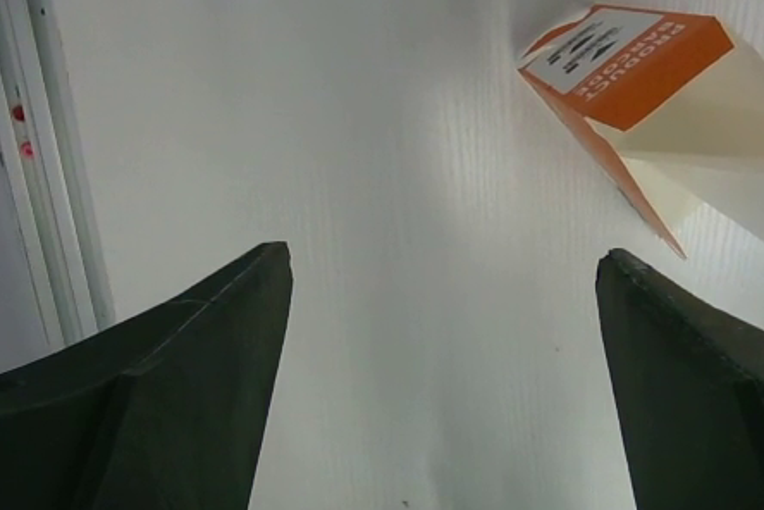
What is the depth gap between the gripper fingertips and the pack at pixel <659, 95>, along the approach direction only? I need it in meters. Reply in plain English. The axial distance from the jaws to the pack at pixel <659, 95> is 0.073 m.
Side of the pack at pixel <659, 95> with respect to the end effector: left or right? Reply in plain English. To center on the pack at pixel <659, 95>, the arm must translate right.
